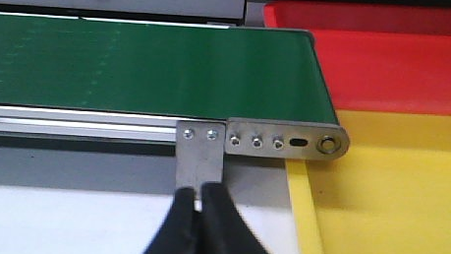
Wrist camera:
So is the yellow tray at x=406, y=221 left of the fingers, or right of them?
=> Right.
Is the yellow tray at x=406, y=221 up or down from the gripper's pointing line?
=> Down.
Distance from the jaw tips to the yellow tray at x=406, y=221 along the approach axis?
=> Approximately 7 in.
